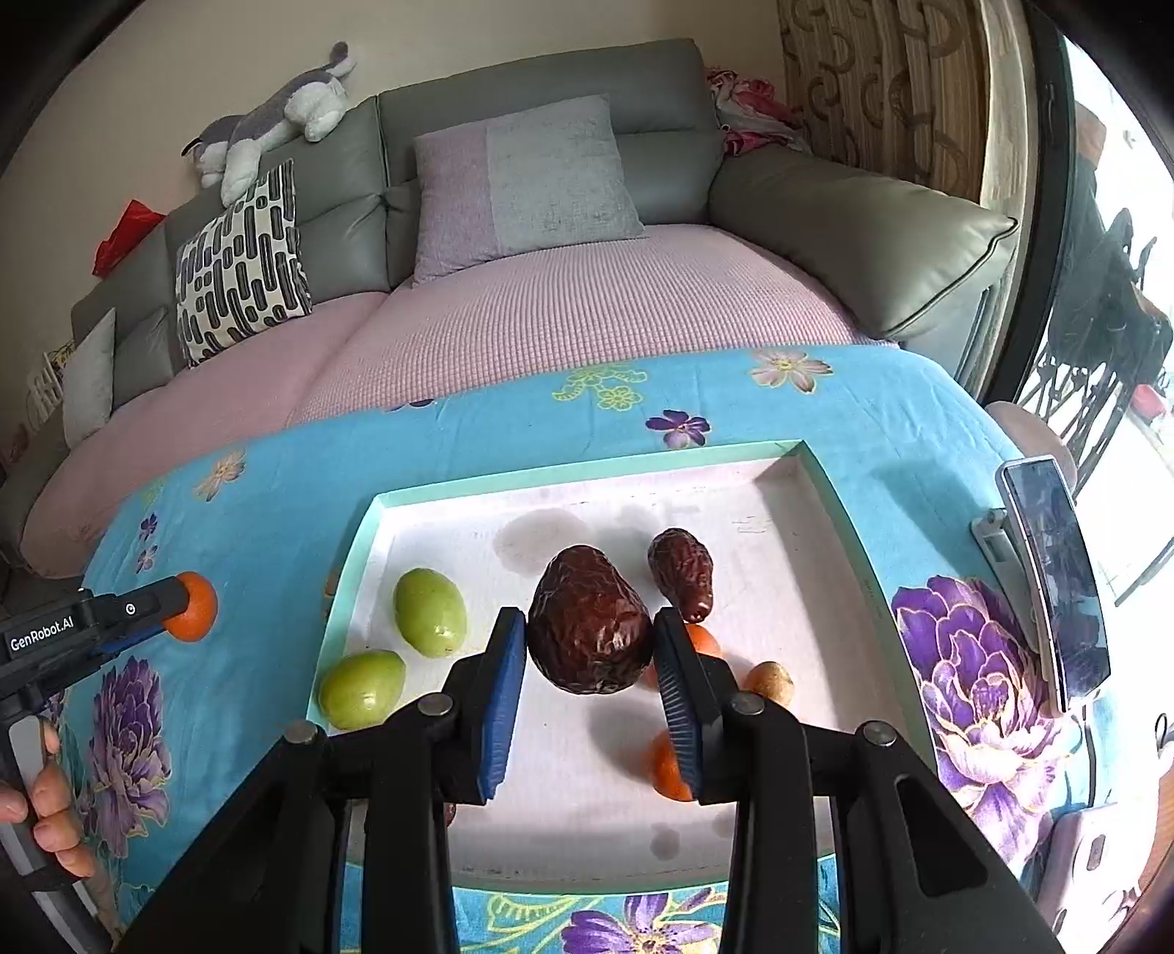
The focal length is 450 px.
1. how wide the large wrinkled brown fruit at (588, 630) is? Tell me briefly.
Width-wise, the large wrinkled brown fruit at (588, 630) comes in at 0.034 meters.
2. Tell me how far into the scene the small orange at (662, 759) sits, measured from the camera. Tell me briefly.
The distance between the lens and the small orange at (662, 759) is 0.159 meters.
